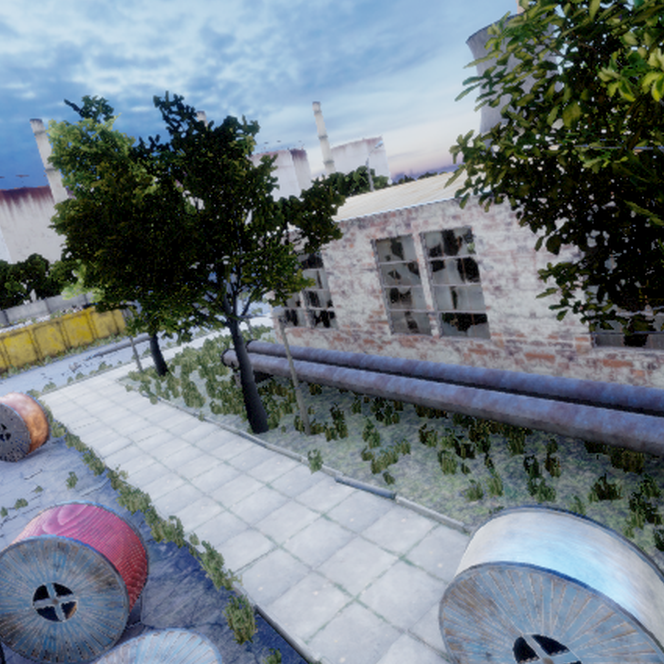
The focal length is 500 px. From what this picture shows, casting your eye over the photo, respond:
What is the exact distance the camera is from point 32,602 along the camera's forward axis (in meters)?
7.22

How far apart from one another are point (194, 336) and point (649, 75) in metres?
28.9

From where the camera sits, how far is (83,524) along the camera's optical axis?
24.1 feet

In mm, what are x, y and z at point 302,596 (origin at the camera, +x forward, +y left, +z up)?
(7756, 459, -3969)

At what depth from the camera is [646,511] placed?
7647mm

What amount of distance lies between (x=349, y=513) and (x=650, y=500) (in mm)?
4927

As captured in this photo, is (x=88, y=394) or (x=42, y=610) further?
(x=88, y=394)

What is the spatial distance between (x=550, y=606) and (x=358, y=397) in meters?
10.3

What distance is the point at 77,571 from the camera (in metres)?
7.10

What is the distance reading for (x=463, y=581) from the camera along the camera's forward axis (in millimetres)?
5006

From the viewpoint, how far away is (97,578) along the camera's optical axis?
23.4 ft

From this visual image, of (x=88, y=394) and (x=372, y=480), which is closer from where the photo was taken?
(x=372, y=480)

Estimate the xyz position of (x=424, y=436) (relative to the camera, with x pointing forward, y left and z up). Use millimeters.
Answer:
(11230, -2024, -2296)

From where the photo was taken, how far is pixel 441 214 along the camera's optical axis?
13182 mm

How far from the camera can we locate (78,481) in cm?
1332

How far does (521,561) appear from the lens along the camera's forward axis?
466cm

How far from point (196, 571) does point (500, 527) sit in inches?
231

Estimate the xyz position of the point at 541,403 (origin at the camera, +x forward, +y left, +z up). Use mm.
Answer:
(9111, -3741, -1273)

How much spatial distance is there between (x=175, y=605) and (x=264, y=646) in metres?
1.95

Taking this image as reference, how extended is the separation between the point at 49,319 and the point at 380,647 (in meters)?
33.6

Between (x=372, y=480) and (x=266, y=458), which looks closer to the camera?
(x=372, y=480)

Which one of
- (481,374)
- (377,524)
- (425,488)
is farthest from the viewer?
(481,374)

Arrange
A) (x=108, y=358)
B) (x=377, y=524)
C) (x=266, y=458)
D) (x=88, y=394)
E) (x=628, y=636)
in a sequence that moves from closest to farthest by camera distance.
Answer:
(x=628, y=636), (x=377, y=524), (x=266, y=458), (x=88, y=394), (x=108, y=358)
